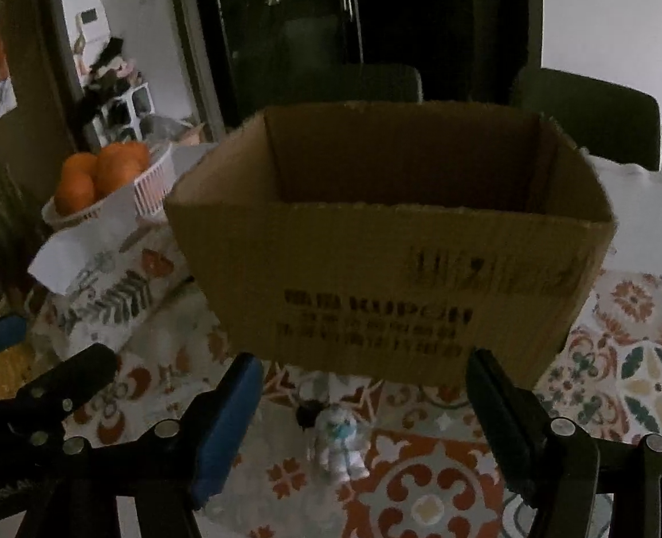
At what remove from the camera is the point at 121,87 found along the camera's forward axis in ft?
4.583

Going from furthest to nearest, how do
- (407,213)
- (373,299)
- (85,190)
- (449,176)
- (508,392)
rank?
(85,190) → (449,176) → (373,299) → (407,213) → (508,392)

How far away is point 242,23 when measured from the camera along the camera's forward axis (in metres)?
1.323

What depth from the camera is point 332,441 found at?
7.72 inches

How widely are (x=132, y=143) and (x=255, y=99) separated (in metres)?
1.243

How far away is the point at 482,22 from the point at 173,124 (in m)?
1.489

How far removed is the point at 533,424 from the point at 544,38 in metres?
1.388

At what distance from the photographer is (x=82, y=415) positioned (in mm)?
248

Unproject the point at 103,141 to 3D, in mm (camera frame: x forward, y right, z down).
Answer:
(1602, -1303, -702)

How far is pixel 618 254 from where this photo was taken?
291mm

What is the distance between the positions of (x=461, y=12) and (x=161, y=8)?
1.394 m

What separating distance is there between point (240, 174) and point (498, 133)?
0.198m

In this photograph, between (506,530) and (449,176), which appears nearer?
(506,530)

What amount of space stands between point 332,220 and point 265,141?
0.166 meters

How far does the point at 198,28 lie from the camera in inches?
52.30

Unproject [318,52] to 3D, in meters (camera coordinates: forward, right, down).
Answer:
(1.341, -0.072, -0.946)

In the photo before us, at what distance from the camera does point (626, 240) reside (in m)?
0.302

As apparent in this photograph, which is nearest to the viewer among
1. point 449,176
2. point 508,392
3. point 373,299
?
point 508,392

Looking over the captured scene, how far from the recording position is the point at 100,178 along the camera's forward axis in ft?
1.348

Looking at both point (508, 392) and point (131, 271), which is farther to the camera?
point (131, 271)

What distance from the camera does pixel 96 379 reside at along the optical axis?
11.7cm

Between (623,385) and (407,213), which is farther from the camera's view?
(623,385)

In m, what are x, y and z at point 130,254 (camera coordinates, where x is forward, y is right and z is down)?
(0.311, -0.200, -0.013)
